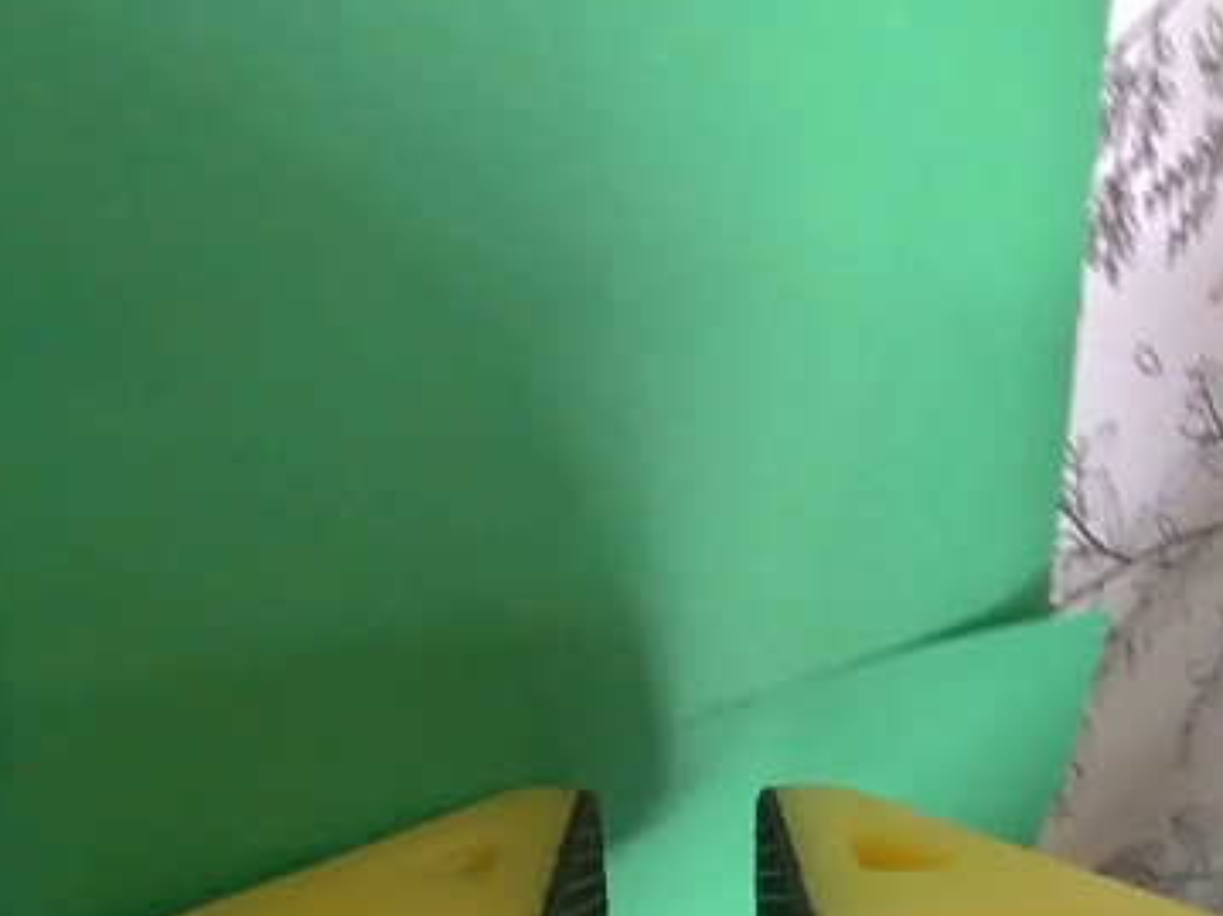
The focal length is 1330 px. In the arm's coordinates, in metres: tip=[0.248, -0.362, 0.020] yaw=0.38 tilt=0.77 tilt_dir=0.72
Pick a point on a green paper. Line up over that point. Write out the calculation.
Green paper: at (955, 730)
Spot straight below the gripper: (635, 815)
Offset right in the image: about 0.037 m
Offset up in the image: about -0.006 m (as if seen from straight overhead; perspective puts the point's pixel above the landing spot)
Image right, in the arm's axes = (cos(yaw), sin(yaw)) = (cos(0.38), sin(0.38)) = (0.929, 0.371)
Image up, in the arm's axes = (-sin(yaw), cos(yaw)) = (-0.371, 0.929)
Move = offset right * image right + offset up * image up = 0.037 * (0.929, 0.371) + (-0.006) * (-0.371, 0.929) = (0.037, 0.008) m
New position = tip + move = (0.248, -0.362) + (0.037, 0.008) = (0.285, -0.354) m
Distance to move = sqrt(0.037^2 + 0.008^2) = 0.038 m
Lined up before the move (within 0.02 m)? 0.038 >= 0.02, so no
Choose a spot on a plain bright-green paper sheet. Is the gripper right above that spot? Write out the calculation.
Plain bright-green paper sheet: at (447, 28)
Spot straight below the gripper: (635, 815)
Offset right in the image: about -0.013 m
Offset up in the image: about 0.056 m
Image right, in the arm's axes = (cos(yaw), sin(yaw)) = (cos(0.38), sin(0.38)) = (0.929, 0.371)
Image up, in the arm's axes = (-sin(yaw), cos(yaw)) = (-0.371, 0.929)
Move = offset right * image right + offset up * image up = -0.013 * (0.929, 0.371) + 0.056 * (-0.371, 0.929) = (-0.033, 0.047) m
New position = tip + move = (0.248, -0.362) + (-0.033, 0.047) = (0.215, -0.315) m
Distance to move = sqrt((-0.033)^2 + 0.047^2) = 0.057 m
Lined up (within 0.02 m)? 0.057 >= 0.02, so no
